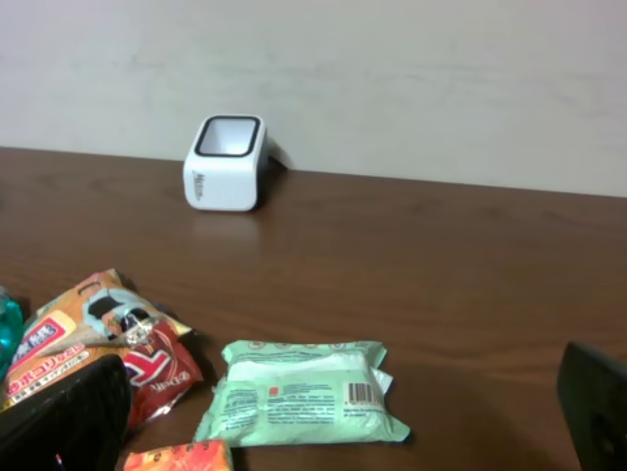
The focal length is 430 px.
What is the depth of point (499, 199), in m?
0.548
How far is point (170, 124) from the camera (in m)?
0.628
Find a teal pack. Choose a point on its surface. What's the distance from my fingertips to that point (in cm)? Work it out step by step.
Where the fingertips would meet: at (333, 389), depth ≈ 9.5 cm
Teal pack: at (299, 393), depth ≈ 25.6 cm
Ahead = object depth − fingertip depth = 25.6 − 9.5 = 16.1 cm
Right of the fingertips ≈ -2.1 cm
Down from the fingertips ≈ 6.1 cm
Total distance = √(ahead² + right² + down²) = √(16.1² + (-2.1)² + 6.1²) = 17.3 cm
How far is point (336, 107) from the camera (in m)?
0.564
